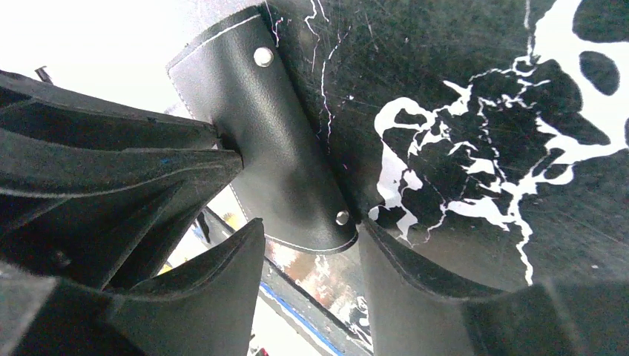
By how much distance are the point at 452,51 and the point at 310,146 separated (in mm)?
66

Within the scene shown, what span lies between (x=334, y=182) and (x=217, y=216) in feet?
0.771

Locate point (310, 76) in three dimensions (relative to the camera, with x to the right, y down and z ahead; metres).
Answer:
(-0.002, -0.038, 0.117)

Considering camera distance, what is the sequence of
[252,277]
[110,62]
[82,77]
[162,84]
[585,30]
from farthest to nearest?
[82,77], [110,62], [162,84], [252,277], [585,30]

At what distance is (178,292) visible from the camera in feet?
0.209

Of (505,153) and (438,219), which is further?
(438,219)

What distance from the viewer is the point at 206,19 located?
0.138 meters

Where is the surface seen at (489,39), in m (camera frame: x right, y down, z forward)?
(0.039, -0.032, 0.072)

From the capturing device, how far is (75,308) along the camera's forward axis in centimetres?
3.7

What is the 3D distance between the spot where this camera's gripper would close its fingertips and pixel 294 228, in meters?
0.005

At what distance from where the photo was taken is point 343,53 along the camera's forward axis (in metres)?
0.101

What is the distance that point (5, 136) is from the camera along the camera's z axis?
0.069 meters

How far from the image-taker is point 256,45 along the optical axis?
11.5 centimetres

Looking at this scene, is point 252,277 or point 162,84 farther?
point 162,84

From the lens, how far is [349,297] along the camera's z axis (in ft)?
0.715

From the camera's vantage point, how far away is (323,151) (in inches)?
5.47

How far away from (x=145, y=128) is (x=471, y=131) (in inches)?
4.65

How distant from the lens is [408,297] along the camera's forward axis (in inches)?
2.77

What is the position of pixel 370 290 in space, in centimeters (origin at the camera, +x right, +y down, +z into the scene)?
(2.0, 4.0, 11.8)

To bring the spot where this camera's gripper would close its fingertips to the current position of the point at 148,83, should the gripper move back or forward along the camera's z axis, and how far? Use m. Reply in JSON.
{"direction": "forward", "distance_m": 0.083}

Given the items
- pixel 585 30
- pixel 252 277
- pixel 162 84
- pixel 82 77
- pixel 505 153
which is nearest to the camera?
pixel 585 30

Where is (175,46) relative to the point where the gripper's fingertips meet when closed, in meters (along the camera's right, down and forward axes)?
(-0.067, -0.090, 0.021)

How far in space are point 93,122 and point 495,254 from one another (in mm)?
145

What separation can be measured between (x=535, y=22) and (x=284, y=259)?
9.13 inches

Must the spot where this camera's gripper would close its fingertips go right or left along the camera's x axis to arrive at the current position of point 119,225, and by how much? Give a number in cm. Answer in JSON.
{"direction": "left", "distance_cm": 5.9}

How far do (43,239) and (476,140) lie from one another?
0.408 feet
